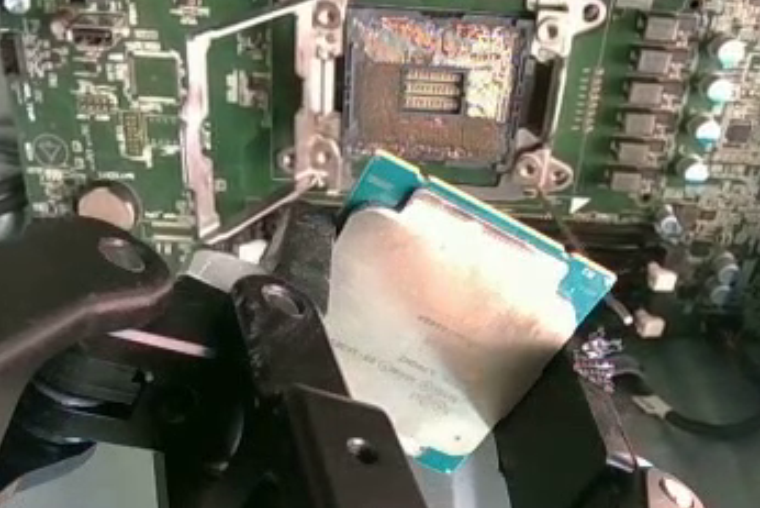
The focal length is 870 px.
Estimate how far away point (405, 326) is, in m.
0.13
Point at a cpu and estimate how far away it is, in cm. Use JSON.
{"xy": [455, 306], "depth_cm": 13.1}
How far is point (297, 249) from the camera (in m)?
0.13
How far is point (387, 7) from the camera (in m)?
0.27
